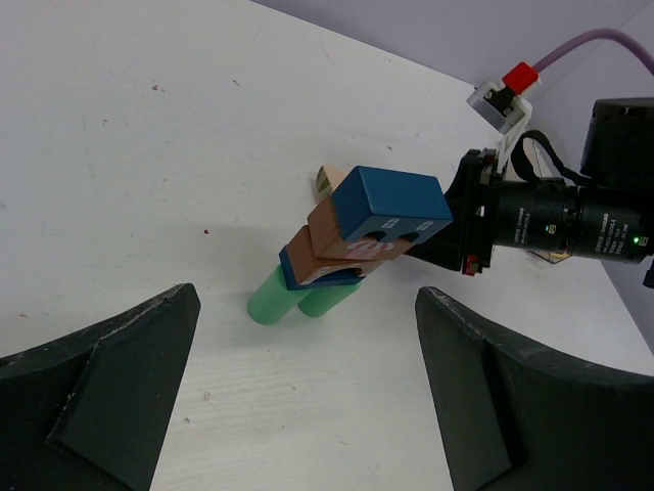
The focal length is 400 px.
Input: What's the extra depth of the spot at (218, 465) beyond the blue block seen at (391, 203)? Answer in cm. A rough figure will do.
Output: 5 cm
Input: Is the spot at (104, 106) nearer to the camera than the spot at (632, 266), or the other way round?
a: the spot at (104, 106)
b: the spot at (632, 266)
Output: a
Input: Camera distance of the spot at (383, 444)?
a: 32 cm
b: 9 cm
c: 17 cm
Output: a
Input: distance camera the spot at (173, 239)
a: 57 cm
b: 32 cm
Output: b
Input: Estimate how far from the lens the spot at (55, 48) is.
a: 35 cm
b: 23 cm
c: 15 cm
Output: a
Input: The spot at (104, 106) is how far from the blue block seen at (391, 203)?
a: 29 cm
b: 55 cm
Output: a
